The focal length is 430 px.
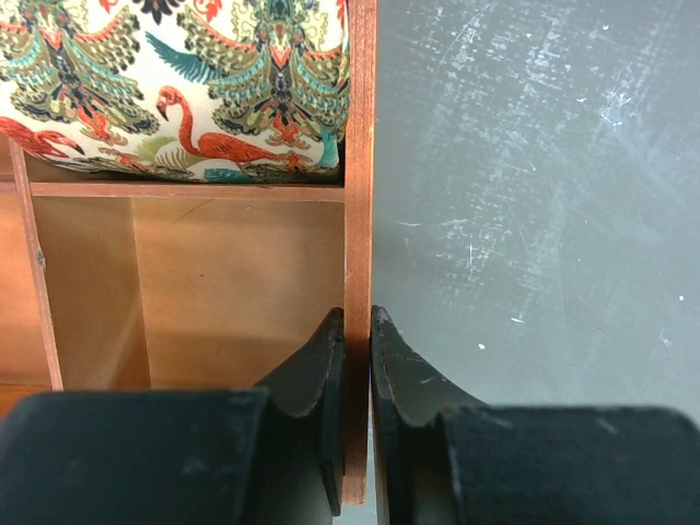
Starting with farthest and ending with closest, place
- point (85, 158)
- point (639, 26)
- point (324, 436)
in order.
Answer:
point (639, 26), point (85, 158), point (324, 436)

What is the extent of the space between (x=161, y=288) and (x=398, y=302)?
3.43 inches

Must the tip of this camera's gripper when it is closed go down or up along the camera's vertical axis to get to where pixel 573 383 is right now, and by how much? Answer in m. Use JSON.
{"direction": "down", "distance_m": 0.027}

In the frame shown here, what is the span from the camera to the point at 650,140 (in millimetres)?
139

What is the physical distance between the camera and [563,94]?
0.138 metres

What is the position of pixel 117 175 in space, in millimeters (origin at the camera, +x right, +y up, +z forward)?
(-63, 23, 113)

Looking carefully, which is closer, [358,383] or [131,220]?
[358,383]

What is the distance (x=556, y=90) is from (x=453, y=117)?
0.034 metres

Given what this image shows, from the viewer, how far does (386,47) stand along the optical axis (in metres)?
0.138

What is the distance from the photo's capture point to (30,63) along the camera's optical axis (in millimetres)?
78

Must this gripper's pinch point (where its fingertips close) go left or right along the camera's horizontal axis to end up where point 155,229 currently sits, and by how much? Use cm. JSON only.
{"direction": "left", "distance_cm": 7.1}

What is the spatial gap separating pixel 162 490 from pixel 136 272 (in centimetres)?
13.9

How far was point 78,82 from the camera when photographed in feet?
0.261

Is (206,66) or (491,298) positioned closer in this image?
(206,66)

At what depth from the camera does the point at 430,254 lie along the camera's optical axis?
0.504ft

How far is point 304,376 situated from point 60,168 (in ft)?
0.274

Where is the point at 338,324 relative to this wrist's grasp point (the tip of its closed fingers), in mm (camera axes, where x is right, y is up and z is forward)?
(-6, 1, -25)

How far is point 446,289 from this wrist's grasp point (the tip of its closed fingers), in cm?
3.4

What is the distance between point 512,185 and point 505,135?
0.056ft

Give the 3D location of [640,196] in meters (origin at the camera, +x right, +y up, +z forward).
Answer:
(0.097, 0.023, 0.144)

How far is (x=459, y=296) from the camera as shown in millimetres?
157

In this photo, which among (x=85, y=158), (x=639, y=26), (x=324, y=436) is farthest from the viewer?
(x=639, y=26)

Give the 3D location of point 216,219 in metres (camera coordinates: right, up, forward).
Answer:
(-0.049, 0.015, 0.149)

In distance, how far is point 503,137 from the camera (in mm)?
142

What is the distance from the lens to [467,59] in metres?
0.137

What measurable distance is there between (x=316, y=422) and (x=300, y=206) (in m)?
0.095
